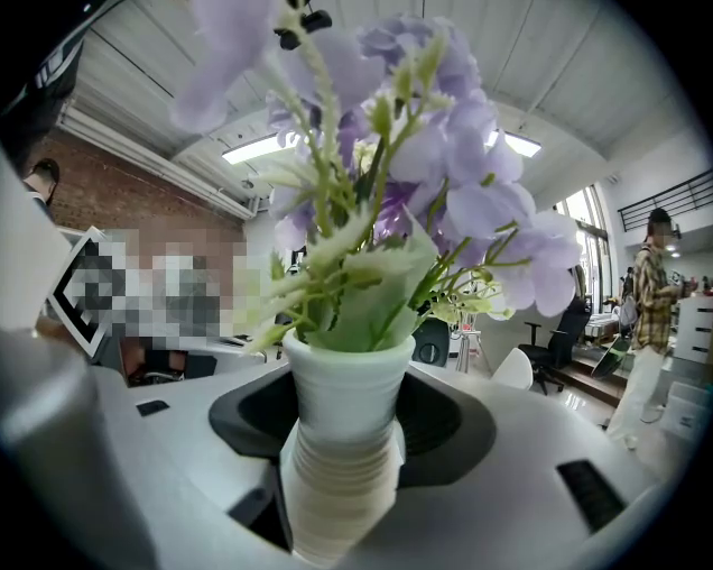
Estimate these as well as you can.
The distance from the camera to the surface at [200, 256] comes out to 2.16 m.
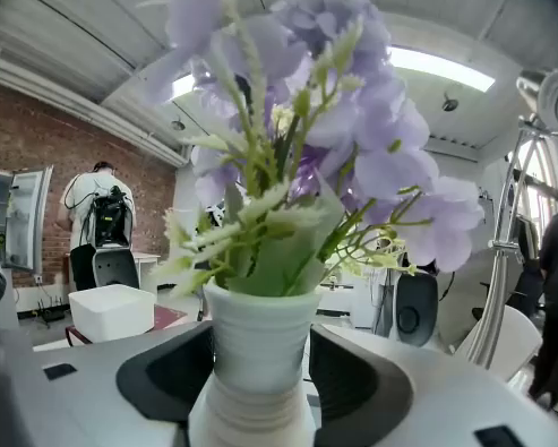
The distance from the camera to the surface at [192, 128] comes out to 2.55 m.
